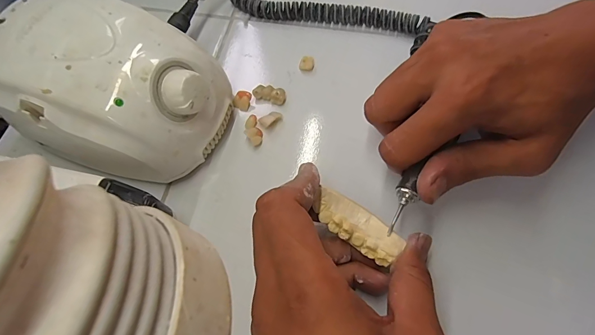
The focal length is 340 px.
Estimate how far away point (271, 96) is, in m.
0.275
